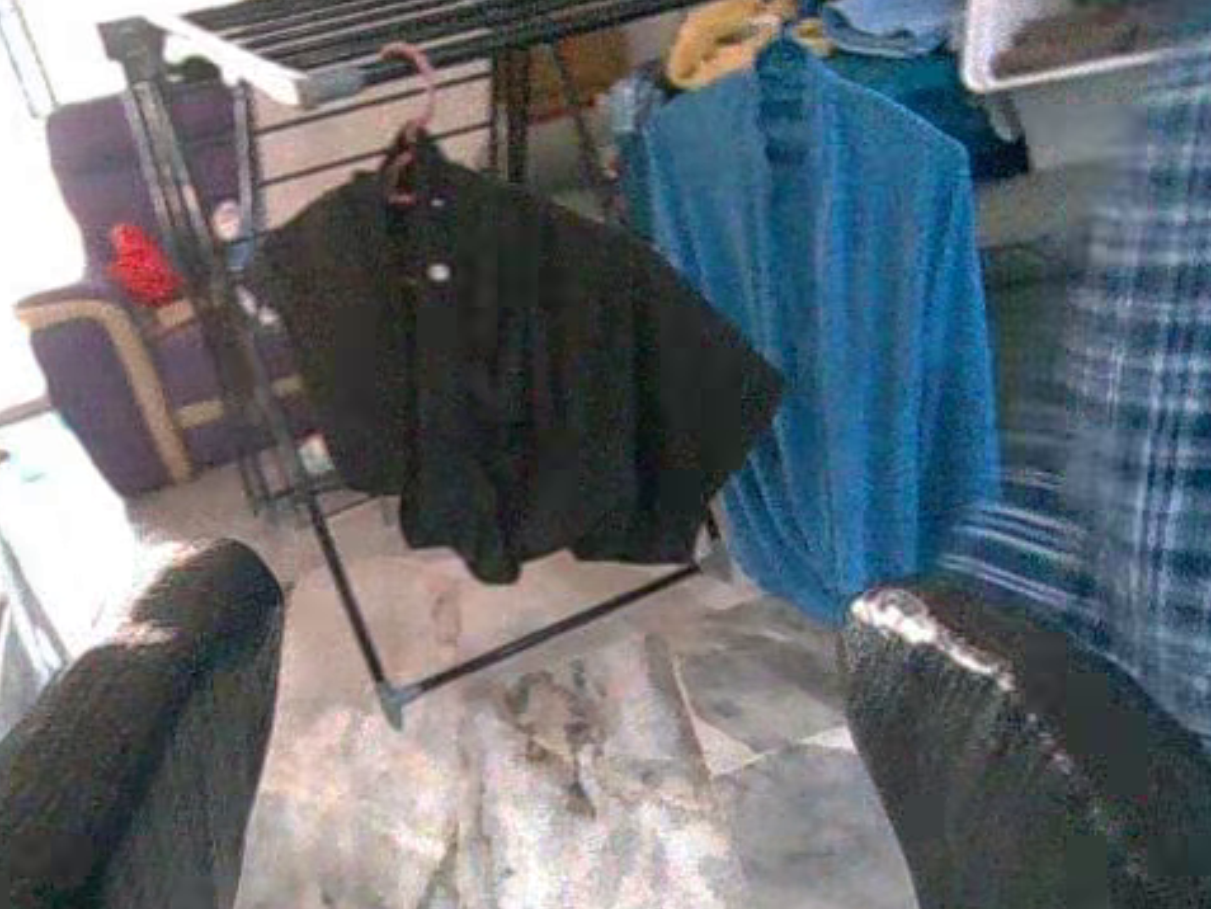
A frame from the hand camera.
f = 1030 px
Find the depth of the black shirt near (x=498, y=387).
About 86.6 centimeters.
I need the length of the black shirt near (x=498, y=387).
About 44.2 centimeters.
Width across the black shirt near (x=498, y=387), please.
About 31.5 centimeters.
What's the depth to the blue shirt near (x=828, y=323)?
About 95.1 centimeters.
